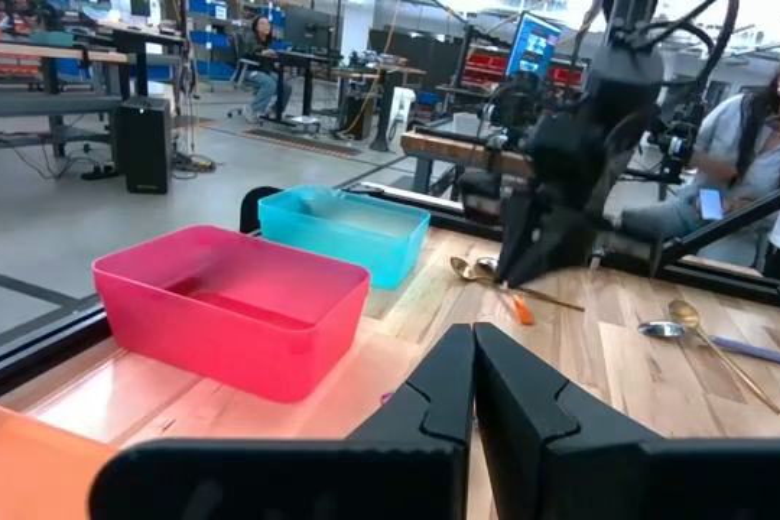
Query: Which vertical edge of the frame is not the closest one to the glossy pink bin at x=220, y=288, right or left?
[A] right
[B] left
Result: A
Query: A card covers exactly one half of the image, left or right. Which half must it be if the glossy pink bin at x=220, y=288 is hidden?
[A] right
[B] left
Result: B
